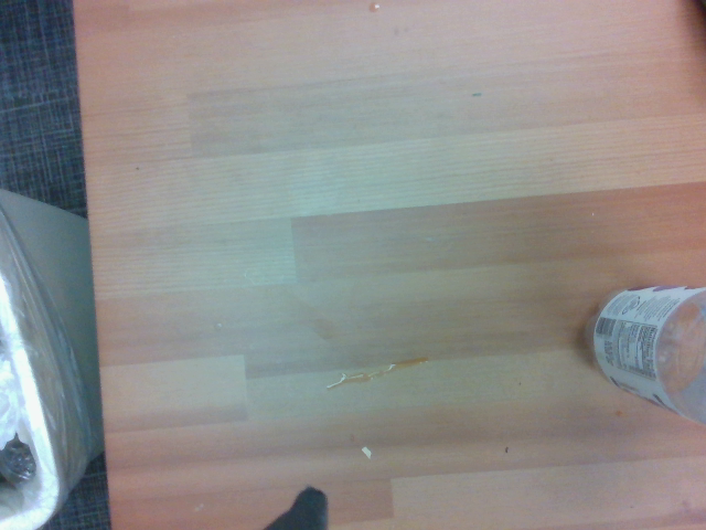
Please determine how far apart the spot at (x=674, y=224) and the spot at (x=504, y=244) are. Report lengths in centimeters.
roughly 10.8 centimeters
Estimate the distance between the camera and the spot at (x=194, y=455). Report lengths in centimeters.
roughly 42.8 centimeters
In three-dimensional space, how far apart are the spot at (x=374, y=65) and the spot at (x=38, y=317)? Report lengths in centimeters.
roughly 33.7 centimeters
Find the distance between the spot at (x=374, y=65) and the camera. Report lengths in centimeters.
roughly 43.6 centimeters
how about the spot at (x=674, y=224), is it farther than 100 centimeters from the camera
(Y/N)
N
